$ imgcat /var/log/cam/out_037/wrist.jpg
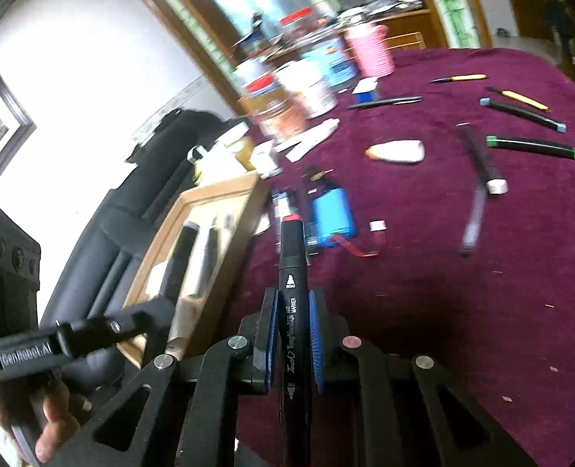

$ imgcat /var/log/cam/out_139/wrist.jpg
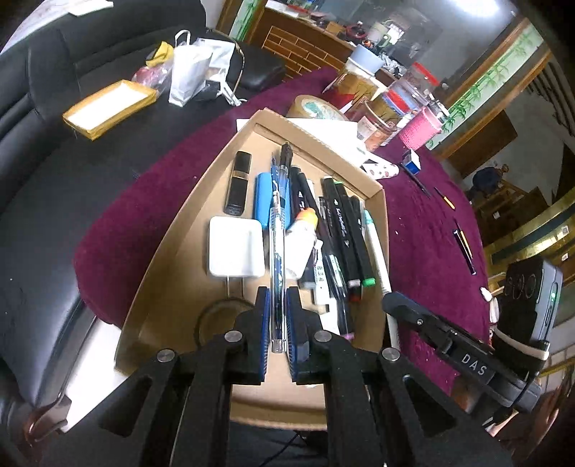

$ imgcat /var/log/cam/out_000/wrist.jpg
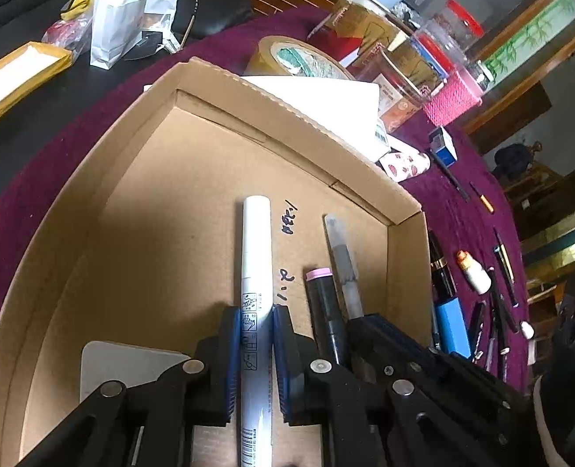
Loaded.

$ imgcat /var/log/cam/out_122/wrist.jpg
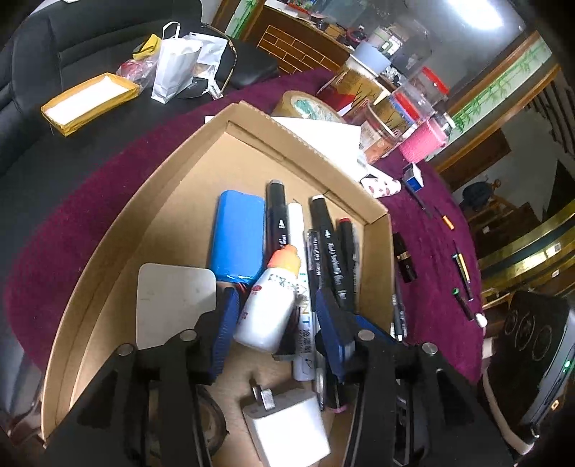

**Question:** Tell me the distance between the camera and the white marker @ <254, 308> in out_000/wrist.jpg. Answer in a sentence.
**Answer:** The estimated depth of the white marker @ <254, 308> in out_000/wrist.jpg from the camera is 11.7 centimetres.

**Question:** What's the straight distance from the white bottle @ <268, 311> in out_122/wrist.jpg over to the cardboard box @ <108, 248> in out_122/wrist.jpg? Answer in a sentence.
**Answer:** Measured point to point, the white bottle @ <268, 311> in out_122/wrist.jpg and the cardboard box @ <108, 248> in out_122/wrist.jpg are 9.3 centimetres apart.

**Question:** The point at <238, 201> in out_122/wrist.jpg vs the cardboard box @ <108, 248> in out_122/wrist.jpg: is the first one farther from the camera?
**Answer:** yes

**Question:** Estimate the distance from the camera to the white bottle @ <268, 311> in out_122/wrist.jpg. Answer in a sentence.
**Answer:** The distance between the lens and the white bottle @ <268, 311> in out_122/wrist.jpg is 11.4 centimetres.

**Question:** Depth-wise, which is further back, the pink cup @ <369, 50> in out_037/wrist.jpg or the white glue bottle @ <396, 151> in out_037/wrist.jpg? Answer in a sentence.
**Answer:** Of the pink cup @ <369, 50> in out_037/wrist.jpg and the white glue bottle @ <396, 151> in out_037/wrist.jpg, the more remote from the camera is the pink cup.

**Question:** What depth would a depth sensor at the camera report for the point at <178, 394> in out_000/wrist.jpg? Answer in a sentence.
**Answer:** Along the camera's viewing axis, the point at <178, 394> in out_000/wrist.jpg is 6.0 centimetres out.

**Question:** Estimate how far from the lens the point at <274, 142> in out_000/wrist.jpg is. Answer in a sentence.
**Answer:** From where the picture was taken, the point at <274, 142> in out_000/wrist.jpg is about 17.4 centimetres away.

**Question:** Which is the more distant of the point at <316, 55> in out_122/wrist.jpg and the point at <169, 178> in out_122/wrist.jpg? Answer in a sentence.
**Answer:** Of the pair the point at <316, 55> in out_122/wrist.jpg and the point at <169, 178> in out_122/wrist.jpg, the one farther out is the point at <316, 55> in out_122/wrist.jpg.

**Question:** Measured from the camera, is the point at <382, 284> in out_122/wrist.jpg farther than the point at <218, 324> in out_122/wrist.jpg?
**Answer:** yes

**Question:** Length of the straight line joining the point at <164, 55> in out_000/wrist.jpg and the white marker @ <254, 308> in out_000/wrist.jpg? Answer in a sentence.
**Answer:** The distance from the point at <164, 55> in out_000/wrist.jpg to the white marker @ <254, 308> in out_000/wrist.jpg is 81.5 centimetres.

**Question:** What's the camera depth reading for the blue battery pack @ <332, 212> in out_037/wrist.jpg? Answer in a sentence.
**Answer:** The blue battery pack @ <332, 212> in out_037/wrist.jpg appears at a camera distance of 25.0 centimetres.

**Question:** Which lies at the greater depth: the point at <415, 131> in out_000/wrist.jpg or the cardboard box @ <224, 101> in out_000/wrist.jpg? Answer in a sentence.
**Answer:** Ranking the point at <415, 131> in out_000/wrist.jpg and the cardboard box @ <224, 101> in out_000/wrist.jpg by depth, the farther comes out as the point at <415, 131> in out_000/wrist.jpg.

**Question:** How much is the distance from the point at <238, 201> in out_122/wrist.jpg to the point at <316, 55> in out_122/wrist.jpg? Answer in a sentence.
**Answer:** As the crow flies, the point at <238, 201> in out_122/wrist.jpg to the point at <316, 55> in out_122/wrist.jpg is 120.1 centimetres.

